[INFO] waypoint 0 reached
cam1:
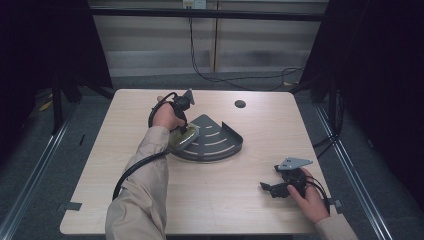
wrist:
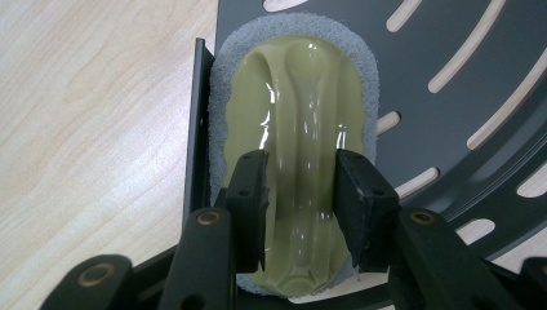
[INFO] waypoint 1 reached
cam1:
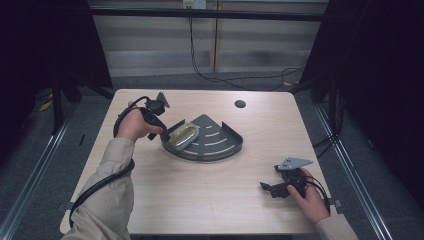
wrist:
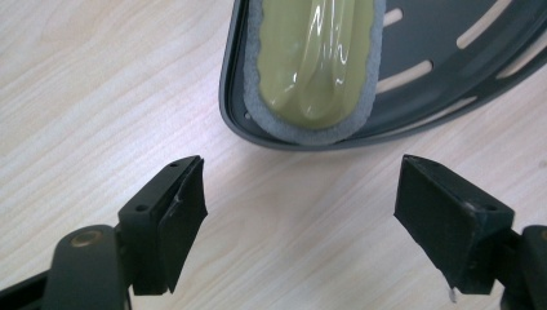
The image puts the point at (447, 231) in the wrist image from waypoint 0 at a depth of 65 mm.
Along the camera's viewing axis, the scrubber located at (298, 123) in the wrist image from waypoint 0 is 92 mm out.
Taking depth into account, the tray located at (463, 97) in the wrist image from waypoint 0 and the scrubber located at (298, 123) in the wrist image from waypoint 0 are 118 mm apart.
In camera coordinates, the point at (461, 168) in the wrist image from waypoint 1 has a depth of 200 mm.
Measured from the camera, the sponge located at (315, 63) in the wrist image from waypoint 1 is 131 mm away.
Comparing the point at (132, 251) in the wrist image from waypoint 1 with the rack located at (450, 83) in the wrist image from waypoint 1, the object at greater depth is the rack located at (450, 83) in the wrist image from waypoint 1.
